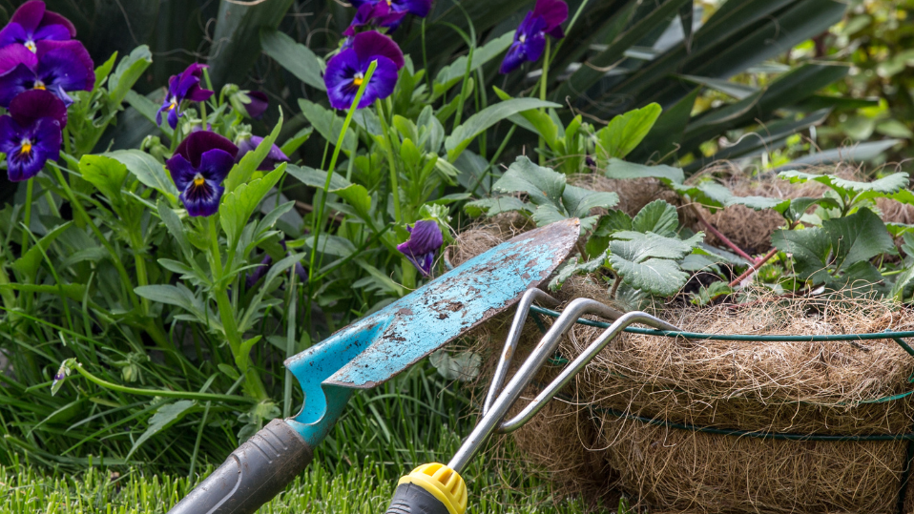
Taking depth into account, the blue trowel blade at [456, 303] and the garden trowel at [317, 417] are 87 mm apart.
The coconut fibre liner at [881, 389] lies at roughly 787 mm from the camera.
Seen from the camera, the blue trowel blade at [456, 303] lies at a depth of 800 mm.
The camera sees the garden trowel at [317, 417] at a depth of 790 mm.
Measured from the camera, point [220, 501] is 772 mm away.
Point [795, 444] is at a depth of 819 mm.
